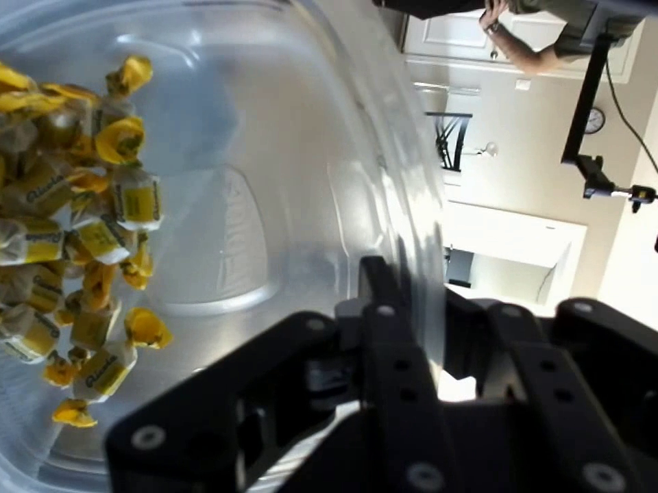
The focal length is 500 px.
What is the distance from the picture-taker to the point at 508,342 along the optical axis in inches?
4.30

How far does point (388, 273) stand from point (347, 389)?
0.144ft

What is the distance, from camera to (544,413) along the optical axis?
0.084 meters

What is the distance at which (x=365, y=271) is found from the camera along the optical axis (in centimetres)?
15.7

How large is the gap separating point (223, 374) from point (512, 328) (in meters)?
0.067

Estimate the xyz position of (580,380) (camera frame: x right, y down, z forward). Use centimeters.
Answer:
(4.5, 2.4, 9.3)

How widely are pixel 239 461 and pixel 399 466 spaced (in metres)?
0.033

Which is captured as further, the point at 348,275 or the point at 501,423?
the point at 348,275

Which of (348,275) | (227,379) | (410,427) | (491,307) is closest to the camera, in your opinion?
(410,427)

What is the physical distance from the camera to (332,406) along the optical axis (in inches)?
4.98

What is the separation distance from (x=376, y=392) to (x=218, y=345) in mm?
138

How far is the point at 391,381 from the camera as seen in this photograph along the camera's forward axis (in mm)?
93

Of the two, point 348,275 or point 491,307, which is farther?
point 348,275

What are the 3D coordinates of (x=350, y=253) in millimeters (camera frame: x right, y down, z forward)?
(8, 3, 194)

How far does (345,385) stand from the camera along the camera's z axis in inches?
4.88

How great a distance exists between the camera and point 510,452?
85 millimetres

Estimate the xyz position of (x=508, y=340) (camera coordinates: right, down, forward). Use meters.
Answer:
(0.039, 0.021, 0.112)

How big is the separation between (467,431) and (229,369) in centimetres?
4.7

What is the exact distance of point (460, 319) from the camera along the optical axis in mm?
134

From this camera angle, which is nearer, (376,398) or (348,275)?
(376,398)

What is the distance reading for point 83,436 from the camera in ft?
0.684

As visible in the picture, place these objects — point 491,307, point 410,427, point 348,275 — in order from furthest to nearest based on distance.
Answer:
1. point 348,275
2. point 491,307
3. point 410,427
